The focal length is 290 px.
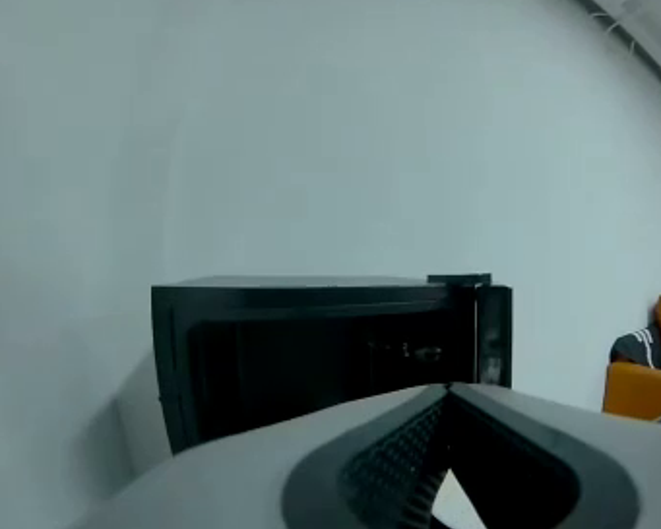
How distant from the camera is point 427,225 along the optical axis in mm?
798

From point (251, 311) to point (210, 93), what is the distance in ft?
2.073

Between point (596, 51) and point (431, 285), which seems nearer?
point (431, 285)

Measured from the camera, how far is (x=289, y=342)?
0.632m

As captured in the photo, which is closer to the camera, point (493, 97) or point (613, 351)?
point (493, 97)

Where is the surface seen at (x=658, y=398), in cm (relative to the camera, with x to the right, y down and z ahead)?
(137.8, 66.5, 70.9)

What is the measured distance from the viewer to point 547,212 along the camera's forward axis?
2.900ft

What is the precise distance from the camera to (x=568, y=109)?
90.4 centimetres

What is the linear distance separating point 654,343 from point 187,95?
7.605 feet

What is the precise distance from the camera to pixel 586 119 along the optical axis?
92.8 cm

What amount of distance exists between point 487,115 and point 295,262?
79.4 centimetres

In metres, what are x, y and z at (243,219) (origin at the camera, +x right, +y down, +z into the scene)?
(-0.207, -0.102, 0.715)

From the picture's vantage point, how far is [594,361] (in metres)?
0.967

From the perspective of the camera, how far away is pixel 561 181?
0.896 meters

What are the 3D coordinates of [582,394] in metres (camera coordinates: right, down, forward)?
(1.100, 0.646, 0.957)

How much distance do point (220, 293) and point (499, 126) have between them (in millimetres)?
1001

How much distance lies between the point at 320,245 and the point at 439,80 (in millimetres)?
651

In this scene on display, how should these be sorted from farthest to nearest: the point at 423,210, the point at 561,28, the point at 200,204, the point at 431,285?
the point at 561,28 > the point at 423,210 > the point at 200,204 > the point at 431,285

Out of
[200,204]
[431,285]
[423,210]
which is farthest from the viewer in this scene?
[423,210]

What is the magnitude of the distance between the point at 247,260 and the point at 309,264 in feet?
0.477

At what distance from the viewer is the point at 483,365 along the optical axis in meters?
0.332

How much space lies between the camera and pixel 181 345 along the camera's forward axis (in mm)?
309

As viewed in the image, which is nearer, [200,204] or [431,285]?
[431,285]
